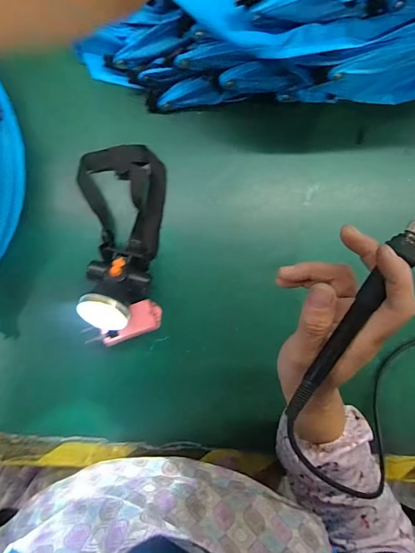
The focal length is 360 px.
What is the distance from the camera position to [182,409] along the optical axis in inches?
16.51

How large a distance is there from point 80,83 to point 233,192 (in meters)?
0.253

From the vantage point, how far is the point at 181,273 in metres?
0.443

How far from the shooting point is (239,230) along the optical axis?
17.75 inches

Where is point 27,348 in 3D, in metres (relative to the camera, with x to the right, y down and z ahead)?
(-0.216, 0.086, 0.426)

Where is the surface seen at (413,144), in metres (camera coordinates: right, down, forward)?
(0.270, -0.174, 0.467)

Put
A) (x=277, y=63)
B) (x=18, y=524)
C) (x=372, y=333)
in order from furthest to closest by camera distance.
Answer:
(x=277, y=63) > (x=18, y=524) > (x=372, y=333)

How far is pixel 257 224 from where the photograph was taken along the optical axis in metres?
0.451

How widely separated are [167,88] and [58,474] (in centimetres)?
49.0

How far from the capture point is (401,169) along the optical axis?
18.14 inches

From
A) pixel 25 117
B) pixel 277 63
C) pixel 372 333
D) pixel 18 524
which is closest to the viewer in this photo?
pixel 372 333

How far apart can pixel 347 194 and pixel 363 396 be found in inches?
9.92

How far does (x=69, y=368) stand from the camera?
0.419 metres

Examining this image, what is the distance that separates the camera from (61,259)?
44.0cm

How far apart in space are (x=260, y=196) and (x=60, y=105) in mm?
284

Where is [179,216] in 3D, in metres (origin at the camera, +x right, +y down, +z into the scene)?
(-0.036, -0.077, 0.454)

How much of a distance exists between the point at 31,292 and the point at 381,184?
0.461 meters

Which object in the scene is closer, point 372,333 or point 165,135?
point 372,333

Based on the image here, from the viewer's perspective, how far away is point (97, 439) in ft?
1.343

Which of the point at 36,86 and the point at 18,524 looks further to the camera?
the point at 36,86

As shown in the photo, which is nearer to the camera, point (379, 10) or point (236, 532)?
point (236, 532)

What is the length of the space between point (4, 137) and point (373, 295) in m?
0.424

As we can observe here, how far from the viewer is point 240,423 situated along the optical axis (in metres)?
0.409
